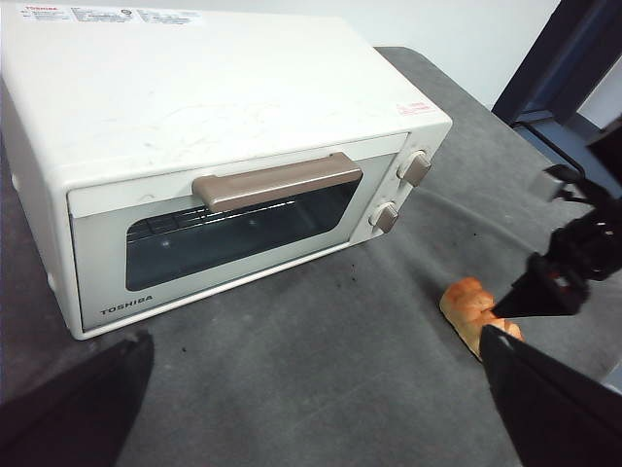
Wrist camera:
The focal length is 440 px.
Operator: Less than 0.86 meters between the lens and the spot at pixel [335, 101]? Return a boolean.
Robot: True
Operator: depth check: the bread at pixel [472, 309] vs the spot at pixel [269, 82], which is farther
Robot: bread at pixel [472, 309]
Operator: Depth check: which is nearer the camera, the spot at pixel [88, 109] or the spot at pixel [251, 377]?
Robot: spot at pixel [88, 109]
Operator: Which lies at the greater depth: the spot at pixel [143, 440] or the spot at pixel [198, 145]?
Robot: spot at pixel [143, 440]
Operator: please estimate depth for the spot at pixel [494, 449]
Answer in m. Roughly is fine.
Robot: 0.44
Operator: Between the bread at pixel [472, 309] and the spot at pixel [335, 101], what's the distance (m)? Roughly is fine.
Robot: 0.28
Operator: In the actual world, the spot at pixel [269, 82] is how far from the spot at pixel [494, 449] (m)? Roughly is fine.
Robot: 0.41
